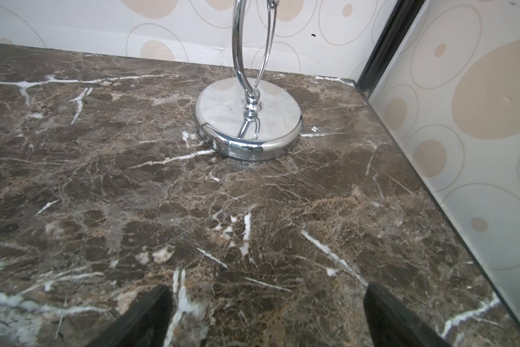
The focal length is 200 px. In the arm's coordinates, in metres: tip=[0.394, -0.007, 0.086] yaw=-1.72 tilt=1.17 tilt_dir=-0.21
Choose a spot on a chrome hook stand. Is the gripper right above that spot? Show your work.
Chrome hook stand: at (249, 119)
Going straight down, the gripper lands at: (255, 319)
Gap right in the image: about -0.020 m
Gap up in the image: about 0.193 m
Image right, in the arm's axes = (cos(yaw), sin(yaw)) = (cos(-1.72), sin(-1.72)) = (-0.149, -0.989)
Image up, in the arm's axes = (-sin(yaw), cos(yaw)) = (0.989, -0.149)
Move = gap right * image right + gap up * image up = -0.020 * (-0.149, -0.989) + 0.193 * (0.989, -0.149) = (0.194, -0.009) m
New position = tip + move = (0.394, -0.007) + (0.194, -0.009) = (0.588, -0.016) m
Distance to move = sqrt(0.194^2 + (-0.009)^2) = 0.194 m
Lined up (within 0.02 m)? 0.194 >= 0.02, so no
